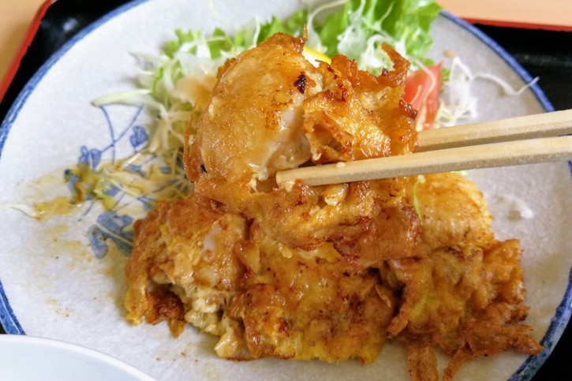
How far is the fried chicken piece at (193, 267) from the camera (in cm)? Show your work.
Endpoints: (158, 203), (247, 357)
Real size ≈ 6.1 cm
Size in pixels = √((247 − 158)² + (357 − 203)²) = 178 px
Focal length ≈ 490 px
Depth = focal length × real size / size in pixels = 490 × 6.1 / 178 = 16.8 cm
